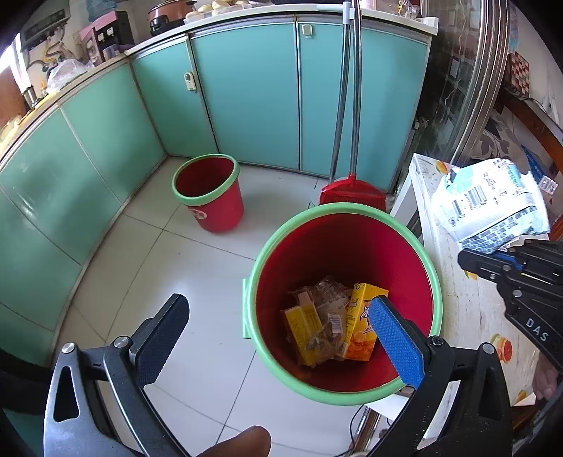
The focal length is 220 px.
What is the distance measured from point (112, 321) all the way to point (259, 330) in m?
0.849

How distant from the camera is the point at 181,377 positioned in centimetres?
54.9

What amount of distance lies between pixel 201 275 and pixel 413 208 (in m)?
0.732

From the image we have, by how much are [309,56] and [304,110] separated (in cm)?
21.8

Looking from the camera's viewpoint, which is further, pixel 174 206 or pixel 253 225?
pixel 174 206

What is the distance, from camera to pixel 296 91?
0.651 metres

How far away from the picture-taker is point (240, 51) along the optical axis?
56.1 centimetres

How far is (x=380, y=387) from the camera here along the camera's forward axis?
0.155 metres

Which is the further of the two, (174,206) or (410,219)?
(174,206)

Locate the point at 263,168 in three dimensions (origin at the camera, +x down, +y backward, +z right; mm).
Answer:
(-312, -1050, -70)

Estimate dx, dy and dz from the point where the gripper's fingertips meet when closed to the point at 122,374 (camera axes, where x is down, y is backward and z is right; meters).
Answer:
(0.012, 0.085, -0.051)

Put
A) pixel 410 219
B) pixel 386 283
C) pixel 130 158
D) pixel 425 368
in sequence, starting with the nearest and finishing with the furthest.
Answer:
pixel 425 368 → pixel 386 283 → pixel 410 219 → pixel 130 158

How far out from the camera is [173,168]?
3.775ft

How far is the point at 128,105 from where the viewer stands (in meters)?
0.771

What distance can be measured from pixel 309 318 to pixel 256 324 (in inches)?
6.65

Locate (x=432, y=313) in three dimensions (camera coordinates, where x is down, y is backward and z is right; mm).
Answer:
(100, -200, 190)

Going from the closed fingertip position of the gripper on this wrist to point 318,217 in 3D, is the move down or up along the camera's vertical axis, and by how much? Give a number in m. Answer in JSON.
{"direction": "up", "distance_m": 0.053}

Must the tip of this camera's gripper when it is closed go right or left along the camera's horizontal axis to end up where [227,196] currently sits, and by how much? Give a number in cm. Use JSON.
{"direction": "left", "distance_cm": 16.5}

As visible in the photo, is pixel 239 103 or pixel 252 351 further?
pixel 239 103

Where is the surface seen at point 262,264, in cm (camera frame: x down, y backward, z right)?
(3.9, -25.0, -1.7)

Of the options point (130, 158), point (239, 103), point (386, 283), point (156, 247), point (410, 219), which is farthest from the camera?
point (130, 158)

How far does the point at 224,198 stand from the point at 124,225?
677 millimetres

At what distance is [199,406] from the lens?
49.3cm

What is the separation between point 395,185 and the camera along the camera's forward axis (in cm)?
83.5

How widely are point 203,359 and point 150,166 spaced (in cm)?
108.7

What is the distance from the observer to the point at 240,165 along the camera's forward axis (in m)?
1.081

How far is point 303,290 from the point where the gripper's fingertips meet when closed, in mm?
245
